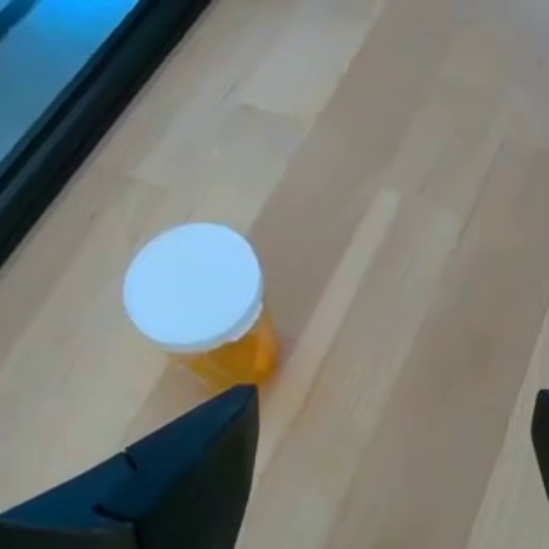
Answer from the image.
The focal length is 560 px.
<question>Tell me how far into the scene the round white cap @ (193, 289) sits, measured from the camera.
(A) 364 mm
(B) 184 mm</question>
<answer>B</answer>
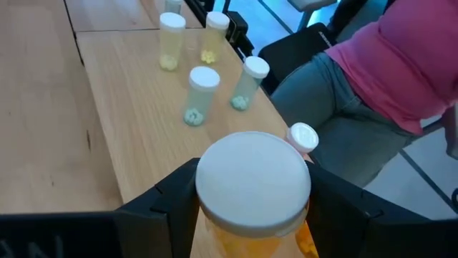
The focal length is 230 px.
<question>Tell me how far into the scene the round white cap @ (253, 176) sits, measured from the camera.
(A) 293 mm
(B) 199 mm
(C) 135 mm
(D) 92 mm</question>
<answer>D</answer>
